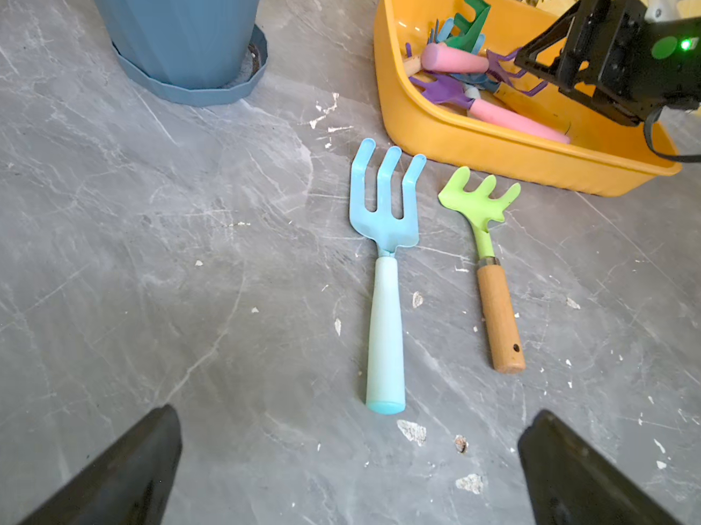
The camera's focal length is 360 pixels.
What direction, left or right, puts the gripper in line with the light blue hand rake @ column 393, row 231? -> Right
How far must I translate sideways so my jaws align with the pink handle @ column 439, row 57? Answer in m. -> 0.105 m to the right
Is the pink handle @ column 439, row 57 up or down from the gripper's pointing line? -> Up
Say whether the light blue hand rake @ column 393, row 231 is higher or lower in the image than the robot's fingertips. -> Higher
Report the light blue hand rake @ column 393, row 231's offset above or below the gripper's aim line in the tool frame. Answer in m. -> 0.057 m down
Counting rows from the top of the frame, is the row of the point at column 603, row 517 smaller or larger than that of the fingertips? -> Larger
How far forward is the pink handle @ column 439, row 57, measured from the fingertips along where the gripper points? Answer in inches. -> 14.4 in
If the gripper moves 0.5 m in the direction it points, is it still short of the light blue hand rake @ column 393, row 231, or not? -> Nope
